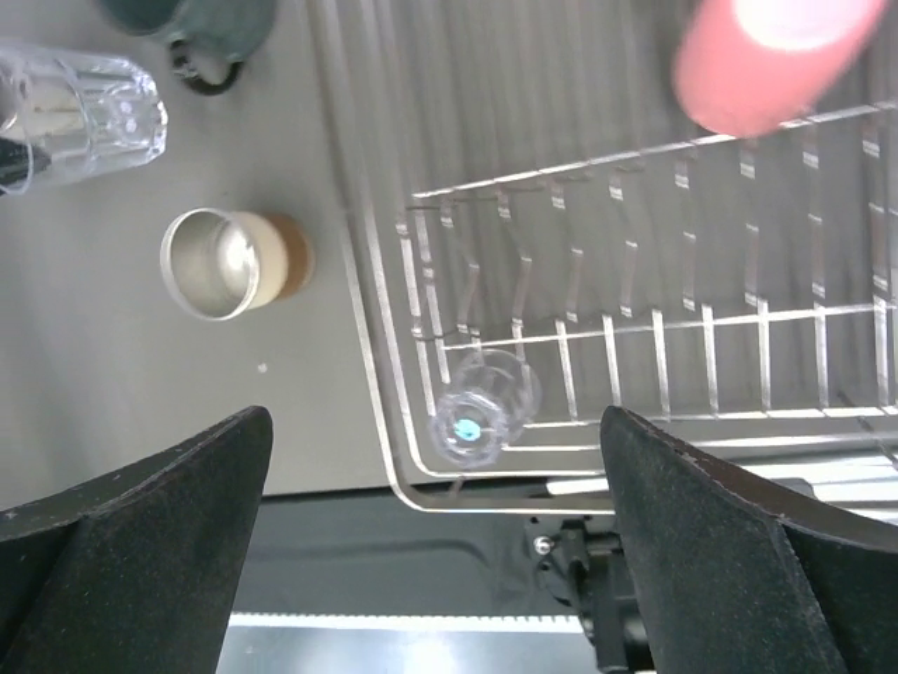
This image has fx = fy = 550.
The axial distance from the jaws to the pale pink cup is 15.0 cm.
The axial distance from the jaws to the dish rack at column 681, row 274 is 18.5 cm.
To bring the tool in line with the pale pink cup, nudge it right.
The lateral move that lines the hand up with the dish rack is 15.7 cm to the right.
